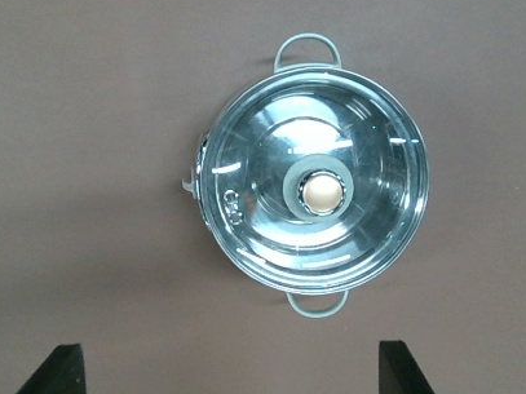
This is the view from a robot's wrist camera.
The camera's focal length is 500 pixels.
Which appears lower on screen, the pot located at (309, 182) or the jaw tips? the jaw tips
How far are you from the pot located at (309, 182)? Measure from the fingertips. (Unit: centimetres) 31.7 cm
